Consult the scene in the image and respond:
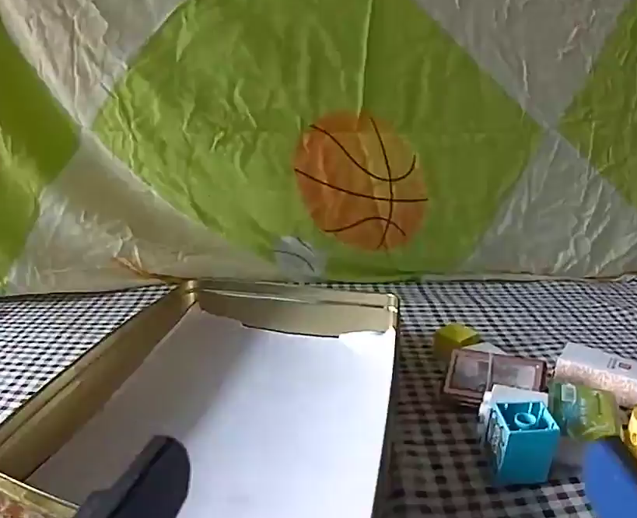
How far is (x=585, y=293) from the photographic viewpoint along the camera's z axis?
0.549 metres

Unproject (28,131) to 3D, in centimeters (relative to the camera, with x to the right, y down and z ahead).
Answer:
(-34.4, -15.4, 47.1)

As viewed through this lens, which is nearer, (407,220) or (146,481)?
(146,481)

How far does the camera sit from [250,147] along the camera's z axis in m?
0.502

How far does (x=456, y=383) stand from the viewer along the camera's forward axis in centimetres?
31.5

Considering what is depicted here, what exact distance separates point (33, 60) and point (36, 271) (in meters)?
0.251

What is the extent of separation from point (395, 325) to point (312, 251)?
0.232 metres

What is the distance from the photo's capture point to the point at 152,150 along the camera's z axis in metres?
0.496

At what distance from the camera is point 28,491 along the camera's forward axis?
157 mm

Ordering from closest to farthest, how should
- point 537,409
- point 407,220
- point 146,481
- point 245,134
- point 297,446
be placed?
point 146,481 → point 537,409 → point 297,446 → point 245,134 → point 407,220

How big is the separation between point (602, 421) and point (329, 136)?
1.276 feet

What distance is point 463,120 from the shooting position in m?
0.519

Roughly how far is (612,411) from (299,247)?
0.380m

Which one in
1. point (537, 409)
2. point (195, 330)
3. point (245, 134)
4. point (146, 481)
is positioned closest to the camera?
point (146, 481)

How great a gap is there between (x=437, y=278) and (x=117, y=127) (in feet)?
1.393

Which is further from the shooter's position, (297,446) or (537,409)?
(297,446)

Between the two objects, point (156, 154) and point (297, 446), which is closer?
point (297, 446)

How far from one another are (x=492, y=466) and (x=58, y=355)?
0.375m

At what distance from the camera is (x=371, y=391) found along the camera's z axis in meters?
0.330

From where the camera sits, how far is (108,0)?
1.423ft

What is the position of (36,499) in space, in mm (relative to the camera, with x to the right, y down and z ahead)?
(-124, 96, 157)

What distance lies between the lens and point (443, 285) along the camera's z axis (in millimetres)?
584

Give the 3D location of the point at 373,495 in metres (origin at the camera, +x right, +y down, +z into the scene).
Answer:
(0.019, 0.090, 0.165)
